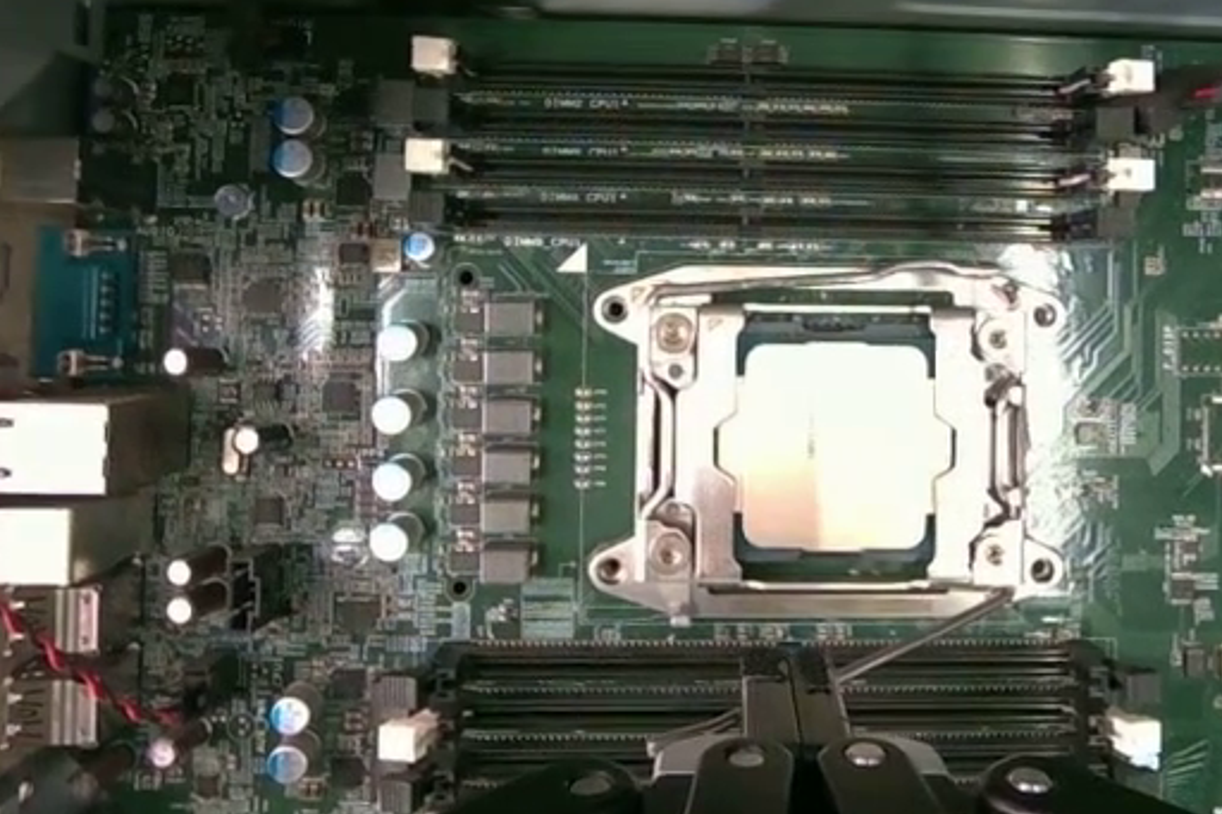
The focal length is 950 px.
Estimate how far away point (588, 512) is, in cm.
20.2
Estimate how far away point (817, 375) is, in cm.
19.7
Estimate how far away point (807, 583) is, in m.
0.20
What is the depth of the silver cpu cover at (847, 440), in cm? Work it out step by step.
Actual size ≈ 8.2 cm
Edges: (637, 443), (1023, 439)
Size in the image = sqrt((1023 - 637)^2 + (443 - 439)^2) = 386 px
Depth = focal length * actual size / size in the image = 950 * 8.2 / 386 = 20.2 cm
